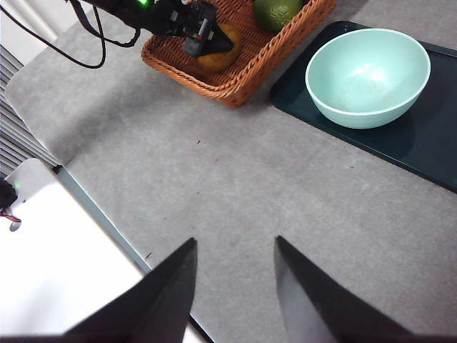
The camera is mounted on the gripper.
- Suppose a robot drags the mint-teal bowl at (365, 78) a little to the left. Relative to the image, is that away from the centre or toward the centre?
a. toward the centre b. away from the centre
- a. toward the centre
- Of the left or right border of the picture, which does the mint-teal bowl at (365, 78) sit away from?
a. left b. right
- a. left
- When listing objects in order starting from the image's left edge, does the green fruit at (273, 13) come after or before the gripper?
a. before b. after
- b. after
